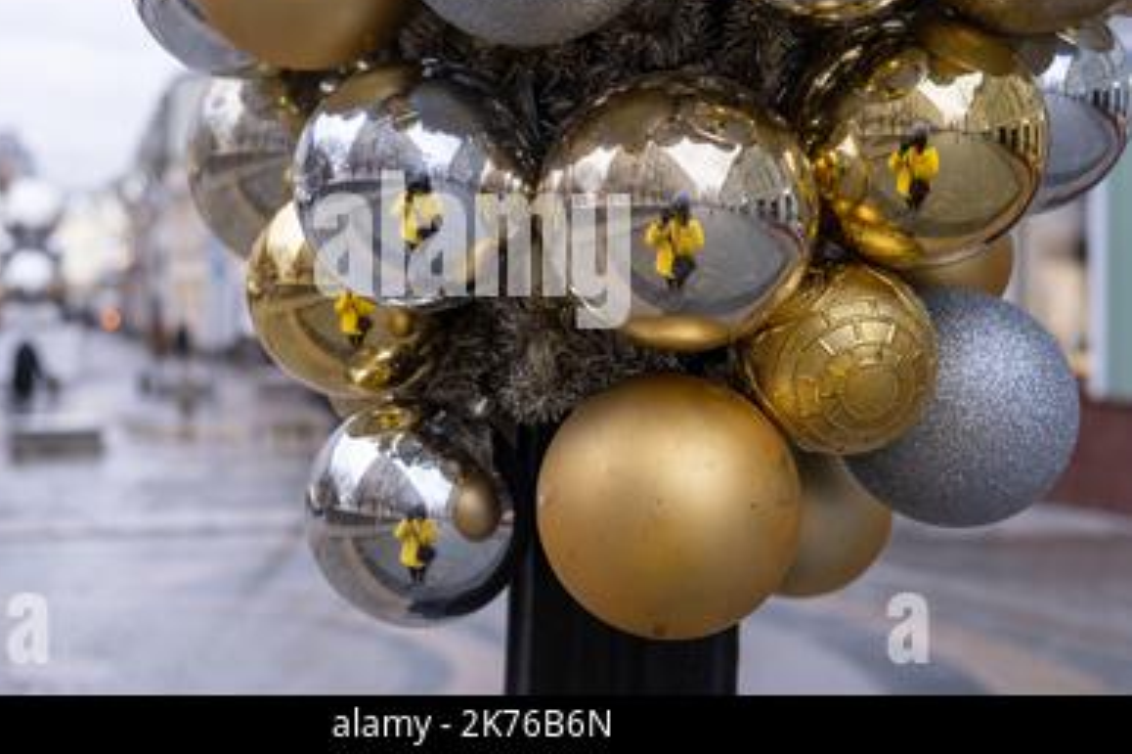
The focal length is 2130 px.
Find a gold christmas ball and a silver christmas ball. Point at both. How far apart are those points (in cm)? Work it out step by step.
Gold christmas ball: at (681, 209), depth ≈ 107.7 cm
Silver christmas ball: at (406, 183), depth ≈ 112.6 cm
Difference in the image plane ≈ 14.2 cm
Depth difference = 112.6 − 107.7 = 4.9 cm
Total distance = √(difference in the image plane² + depth difference²) = √(14.2² + 4.9²) = 15.0 cm
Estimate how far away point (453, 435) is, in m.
1.252
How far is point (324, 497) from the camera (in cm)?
125.4
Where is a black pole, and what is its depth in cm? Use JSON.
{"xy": [587, 641], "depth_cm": 136.0}
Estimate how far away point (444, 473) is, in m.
1.226
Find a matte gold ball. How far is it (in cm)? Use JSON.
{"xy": [670, 506], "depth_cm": 110.5}
